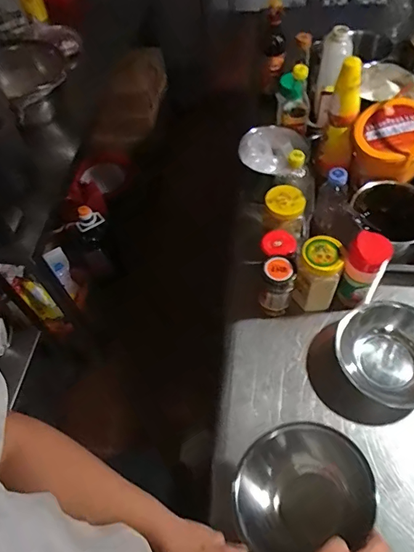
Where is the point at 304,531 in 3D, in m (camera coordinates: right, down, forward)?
(0.135, 0.356, 0.593)

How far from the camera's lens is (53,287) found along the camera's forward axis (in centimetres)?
158.0

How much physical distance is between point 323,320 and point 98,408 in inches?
31.91

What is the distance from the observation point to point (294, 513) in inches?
24.02

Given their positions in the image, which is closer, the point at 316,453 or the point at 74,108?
the point at 316,453

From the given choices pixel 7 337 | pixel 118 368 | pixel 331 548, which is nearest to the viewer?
pixel 331 548

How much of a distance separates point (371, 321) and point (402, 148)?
1.190 feet

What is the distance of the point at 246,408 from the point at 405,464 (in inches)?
10.48

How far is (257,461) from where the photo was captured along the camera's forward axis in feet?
2.038

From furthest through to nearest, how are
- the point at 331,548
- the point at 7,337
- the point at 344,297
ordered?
the point at 7,337 > the point at 344,297 > the point at 331,548

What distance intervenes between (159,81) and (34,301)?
1246mm

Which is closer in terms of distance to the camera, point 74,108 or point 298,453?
point 298,453

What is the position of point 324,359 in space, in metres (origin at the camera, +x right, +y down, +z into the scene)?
(0.217, 0.154, 0.784)

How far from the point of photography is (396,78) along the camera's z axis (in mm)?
1099

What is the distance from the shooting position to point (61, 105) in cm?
129.3

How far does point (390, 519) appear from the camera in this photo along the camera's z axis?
2.114 ft

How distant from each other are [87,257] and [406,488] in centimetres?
126.7

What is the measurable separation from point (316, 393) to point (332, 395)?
0.028 meters

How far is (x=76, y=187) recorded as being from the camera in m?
1.685

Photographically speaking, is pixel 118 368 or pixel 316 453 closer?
pixel 316 453

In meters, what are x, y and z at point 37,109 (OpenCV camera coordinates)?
(-0.503, -0.495, 1.245)

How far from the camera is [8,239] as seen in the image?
3.363 ft

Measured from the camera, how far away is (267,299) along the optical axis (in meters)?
0.803
